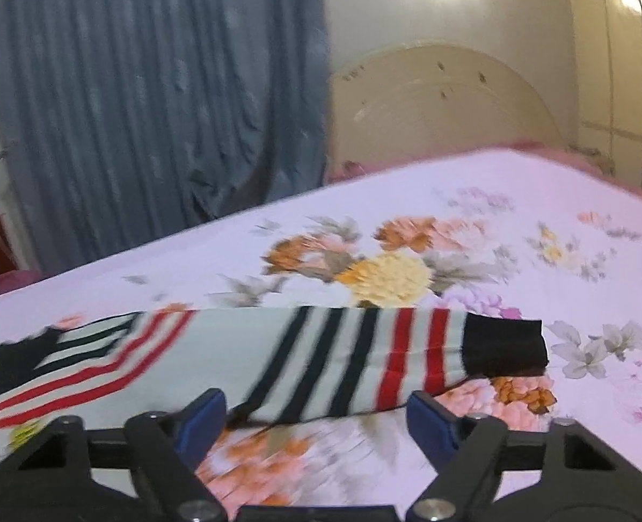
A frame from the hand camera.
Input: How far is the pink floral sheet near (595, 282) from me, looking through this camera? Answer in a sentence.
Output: It's about 0.39 meters away.
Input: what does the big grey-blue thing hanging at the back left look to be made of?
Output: draped fabric, like a curtain
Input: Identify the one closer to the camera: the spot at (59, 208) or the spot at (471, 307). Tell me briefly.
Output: Looks like the spot at (471, 307).
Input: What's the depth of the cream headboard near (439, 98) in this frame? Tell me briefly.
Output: 1.90 meters from the camera.
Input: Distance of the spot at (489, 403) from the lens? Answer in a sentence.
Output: That's 0.28 meters.
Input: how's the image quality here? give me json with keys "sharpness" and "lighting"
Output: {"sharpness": "a bit soft", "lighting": "fairly bright indoor light"}
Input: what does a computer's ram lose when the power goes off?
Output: the data stored in it
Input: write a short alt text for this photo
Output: a robot gripper reaches toward a striped piece of clothing lying on a floral bedsheet.
